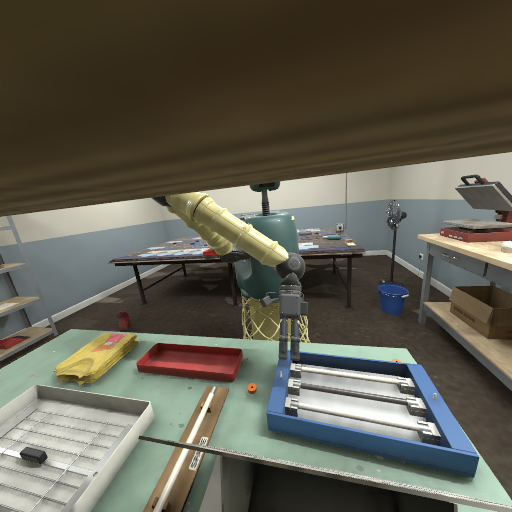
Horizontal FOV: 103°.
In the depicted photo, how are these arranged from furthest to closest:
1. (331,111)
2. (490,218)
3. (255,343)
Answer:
(490,218) → (255,343) → (331,111)

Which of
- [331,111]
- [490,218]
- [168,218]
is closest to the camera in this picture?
[331,111]

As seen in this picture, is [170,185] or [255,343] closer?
[170,185]

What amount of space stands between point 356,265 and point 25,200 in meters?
4.260

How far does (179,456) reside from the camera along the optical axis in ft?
1.368

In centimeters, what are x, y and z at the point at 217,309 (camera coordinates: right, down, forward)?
(-52.3, 72.7, 274.9)

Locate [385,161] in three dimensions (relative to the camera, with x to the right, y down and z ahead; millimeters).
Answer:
(119, -87, 187)

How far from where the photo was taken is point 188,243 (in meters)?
3.408

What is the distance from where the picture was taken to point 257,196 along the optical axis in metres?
4.592

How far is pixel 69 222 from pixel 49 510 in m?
3.820

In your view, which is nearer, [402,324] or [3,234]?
[402,324]

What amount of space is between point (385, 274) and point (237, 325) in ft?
8.485

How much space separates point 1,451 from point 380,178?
5.063m

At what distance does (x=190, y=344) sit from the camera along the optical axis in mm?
808

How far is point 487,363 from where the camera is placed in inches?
51.24

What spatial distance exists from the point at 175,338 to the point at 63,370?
360 mm

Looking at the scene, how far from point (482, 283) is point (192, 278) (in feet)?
13.497

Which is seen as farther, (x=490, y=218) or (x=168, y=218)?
(x=168, y=218)

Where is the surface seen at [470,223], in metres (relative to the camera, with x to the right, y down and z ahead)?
(1.638, -0.248, 1.544)

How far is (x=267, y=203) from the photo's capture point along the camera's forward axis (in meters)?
1.104

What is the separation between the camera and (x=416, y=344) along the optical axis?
1.779 meters

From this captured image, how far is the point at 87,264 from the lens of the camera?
131.52 inches

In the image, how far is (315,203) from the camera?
436.7 cm
